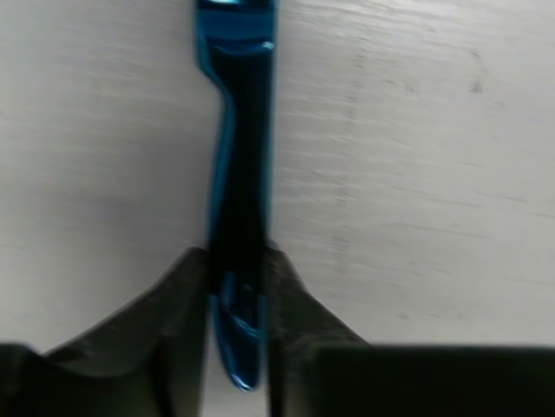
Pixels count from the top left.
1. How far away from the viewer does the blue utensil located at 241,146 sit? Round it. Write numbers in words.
thirteen centimetres
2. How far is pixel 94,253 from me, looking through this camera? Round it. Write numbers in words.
fourteen centimetres
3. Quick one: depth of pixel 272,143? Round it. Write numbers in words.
thirteen centimetres
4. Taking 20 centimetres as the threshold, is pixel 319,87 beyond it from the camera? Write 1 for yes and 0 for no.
0
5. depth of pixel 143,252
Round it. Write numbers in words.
fourteen centimetres
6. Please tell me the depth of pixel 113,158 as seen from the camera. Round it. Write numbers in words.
thirteen centimetres
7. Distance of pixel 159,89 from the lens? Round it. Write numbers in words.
twelve centimetres
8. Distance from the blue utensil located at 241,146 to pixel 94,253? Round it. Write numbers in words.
five centimetres
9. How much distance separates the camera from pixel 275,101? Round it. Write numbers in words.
thirteen centimetres
